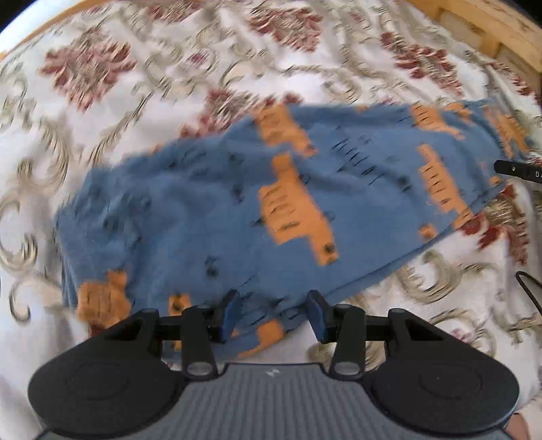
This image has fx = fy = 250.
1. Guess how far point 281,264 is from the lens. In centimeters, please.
approx. 16.9 centimetres
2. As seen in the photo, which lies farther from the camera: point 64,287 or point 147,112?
point 147,112
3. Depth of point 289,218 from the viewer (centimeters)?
approx. 18.6 centimetres
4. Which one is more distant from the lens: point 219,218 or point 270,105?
point 270,105
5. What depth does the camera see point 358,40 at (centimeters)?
approx. 35.4 centimetres
